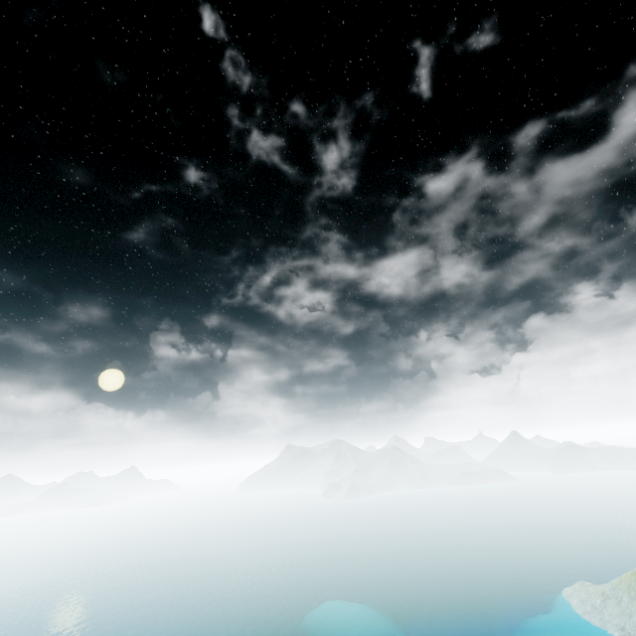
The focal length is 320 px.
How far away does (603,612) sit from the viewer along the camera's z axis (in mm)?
60781

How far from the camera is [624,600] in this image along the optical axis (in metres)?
59.4

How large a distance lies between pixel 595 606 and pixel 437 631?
33621 mm

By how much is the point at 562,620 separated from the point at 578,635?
16.8 ft

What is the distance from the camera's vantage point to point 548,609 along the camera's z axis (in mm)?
74750

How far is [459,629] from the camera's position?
244 feet

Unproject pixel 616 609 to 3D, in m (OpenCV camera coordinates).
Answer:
(55.76, 54.46, 59.38)

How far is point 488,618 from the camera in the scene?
7781cm

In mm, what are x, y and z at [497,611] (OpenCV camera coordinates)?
(45019, 73702, 79812)

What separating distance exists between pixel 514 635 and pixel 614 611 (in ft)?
63.1

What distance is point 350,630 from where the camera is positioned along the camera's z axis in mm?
70500

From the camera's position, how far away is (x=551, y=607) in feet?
242

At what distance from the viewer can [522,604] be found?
7919cm

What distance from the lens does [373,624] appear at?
7169 centimetres

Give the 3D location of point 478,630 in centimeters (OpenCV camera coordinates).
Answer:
(3621, 7052, 7175)
